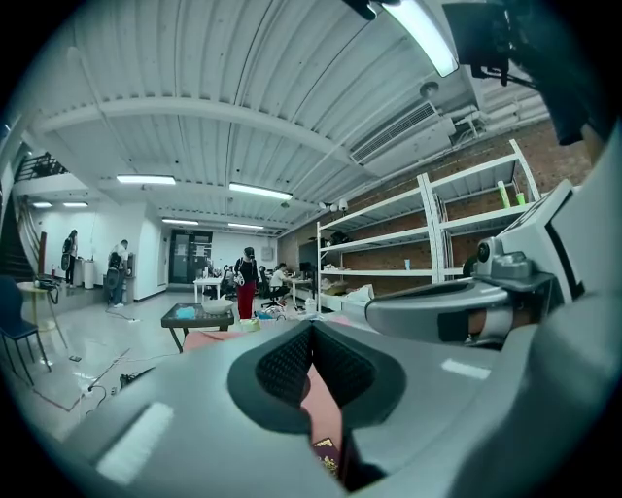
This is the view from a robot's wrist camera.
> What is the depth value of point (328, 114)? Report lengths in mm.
The depth is 1447 millimetres.
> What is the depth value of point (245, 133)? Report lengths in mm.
The depth is 1670 millimetres.
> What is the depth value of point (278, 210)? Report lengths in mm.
The depth is 4635 millimetres.
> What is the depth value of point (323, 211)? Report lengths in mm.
The depth is 3818 millimetres.
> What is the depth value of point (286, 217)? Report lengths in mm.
The depth is 5260 millimetres.
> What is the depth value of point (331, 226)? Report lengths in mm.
The depth is 2618 millimetres.
